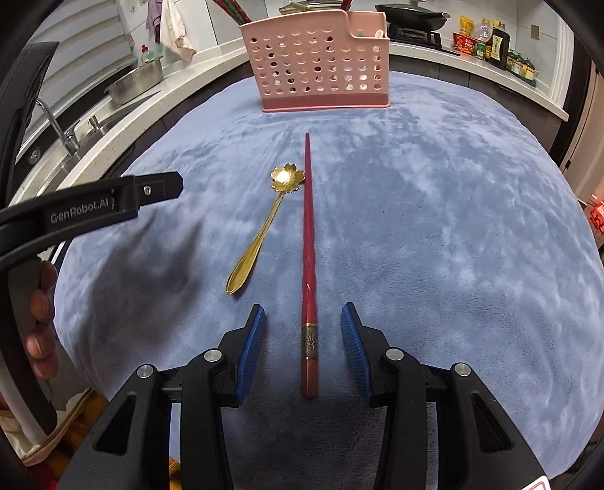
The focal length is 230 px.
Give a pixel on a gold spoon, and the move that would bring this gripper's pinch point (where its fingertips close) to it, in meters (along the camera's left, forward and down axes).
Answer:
[265,230], offset (0.028, 0.036, -0.053)

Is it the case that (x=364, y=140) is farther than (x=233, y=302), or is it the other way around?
(x=364, y=140)

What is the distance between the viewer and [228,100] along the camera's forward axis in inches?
14.72

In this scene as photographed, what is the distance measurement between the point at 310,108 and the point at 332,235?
0.222 meters

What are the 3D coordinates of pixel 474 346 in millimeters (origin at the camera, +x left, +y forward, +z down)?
(-97, 99, 53)

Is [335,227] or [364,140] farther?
[364,140]

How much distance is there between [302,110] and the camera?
0.275 m

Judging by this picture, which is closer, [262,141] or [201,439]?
[201,439]

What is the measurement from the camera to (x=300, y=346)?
0.119 metres

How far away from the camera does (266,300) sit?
136mm

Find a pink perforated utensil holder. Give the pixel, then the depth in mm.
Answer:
(321, 63), 218 mm

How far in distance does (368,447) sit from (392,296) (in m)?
0.086

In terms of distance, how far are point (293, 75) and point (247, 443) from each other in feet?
1.190

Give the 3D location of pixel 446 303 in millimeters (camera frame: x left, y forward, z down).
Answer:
(-83, 116, 29)

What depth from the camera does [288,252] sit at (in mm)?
151

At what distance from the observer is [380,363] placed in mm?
75

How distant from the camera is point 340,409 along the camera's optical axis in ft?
0.317

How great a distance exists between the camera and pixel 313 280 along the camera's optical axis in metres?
0.137

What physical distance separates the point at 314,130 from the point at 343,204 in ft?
0.394

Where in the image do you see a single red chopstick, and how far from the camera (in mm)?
(308, 245), 151 mm
